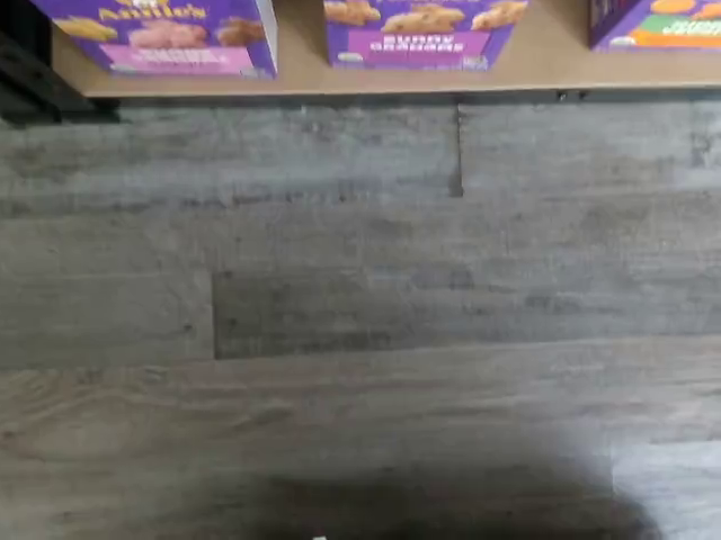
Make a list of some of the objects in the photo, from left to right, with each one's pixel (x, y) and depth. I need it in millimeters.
1. purple snack box: [183, 37]; 474 mm
2. purple snack box: [428, 35]; 504 mm
3. wooden shelf: [548, 50]; 588 mm

